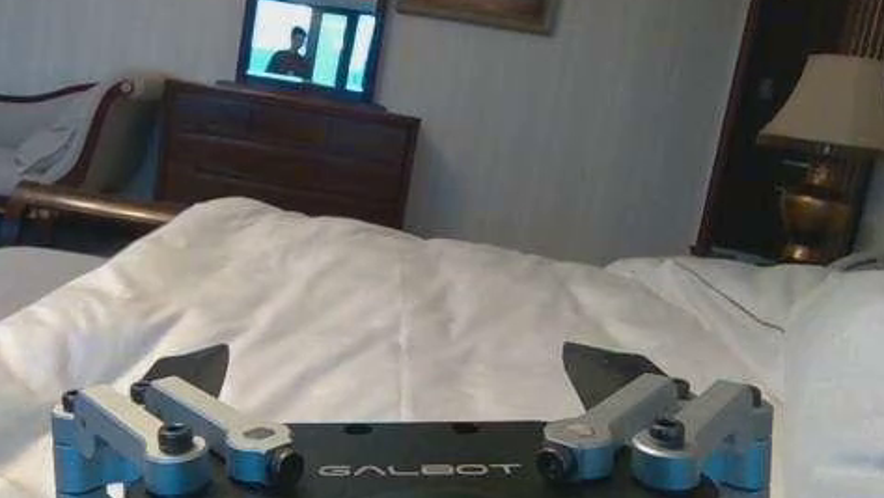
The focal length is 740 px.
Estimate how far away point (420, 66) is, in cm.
375.3
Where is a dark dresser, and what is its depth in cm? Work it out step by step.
Pixel: (290, 152)
Edges: (160, 139), (410, 167)
Span in pixels = sqrt((410 - 160)^2 + (167 - 139)^2) = 252 px
Actual span ≈ 114.3 cm
Distance = focal length * actual span / span in pixels = 740 * 114.3 / 252 = 335.6 cm
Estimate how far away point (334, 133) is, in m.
3.33
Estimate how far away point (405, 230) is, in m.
3.84
